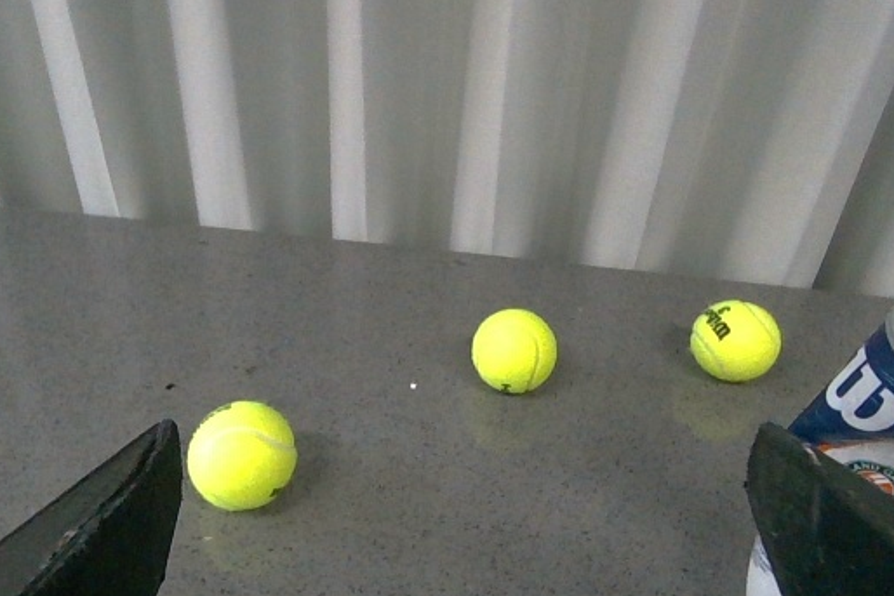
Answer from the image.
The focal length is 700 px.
### Tell me how to nudge the arm so it's aiming right at the can located at (879, 454).
Right: 20.9cm, down: 14.3cm

### how far ahead along the gripper direction is the can located at (879, 454)
15.7cm

